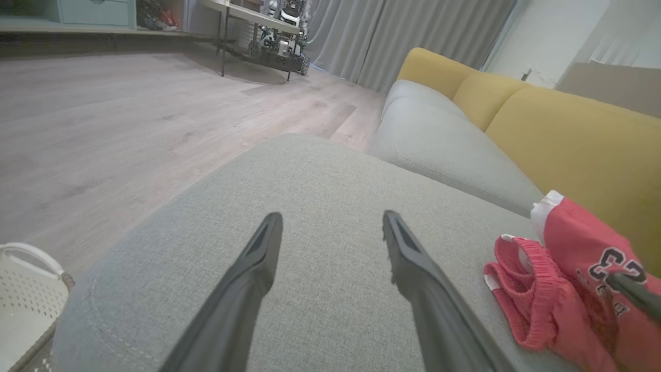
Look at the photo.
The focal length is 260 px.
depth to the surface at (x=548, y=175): 3 ft
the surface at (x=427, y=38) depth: 11 ft
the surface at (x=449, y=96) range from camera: 9 ft
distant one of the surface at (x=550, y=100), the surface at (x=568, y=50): The surface at (x=568, y=50)
